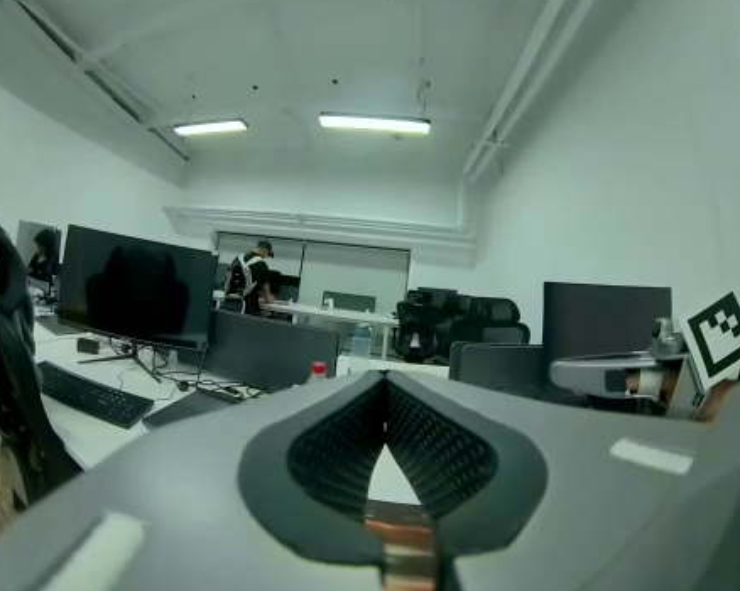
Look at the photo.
Input: the point at x=539, y=142 further from lens than the point at x=330, y=208
1: Yes
2: No
Output: 2: No
Input: So how far away from us is the point at x=245, y=174 in this picture?
1: 3.97 m
2: 6.61 m
Output: 1: 3.97 m
Input: in the picture how much farther away the point at x=183, y=166 is than the point at x=399, y=93
1: 1.64 m
2: 2.32 m
Output: 1: 1.64 m
Input: Has the point at x=291, y=341 got more than 0.35 m of space between it and the camera?
1: Yes
2: No
Output: 1: Yes
Input: How far from the camera would you say the point at x=587, y=330 is?
1: 0.34 m
2: 0.63 m
Output: 2: 0.63 m
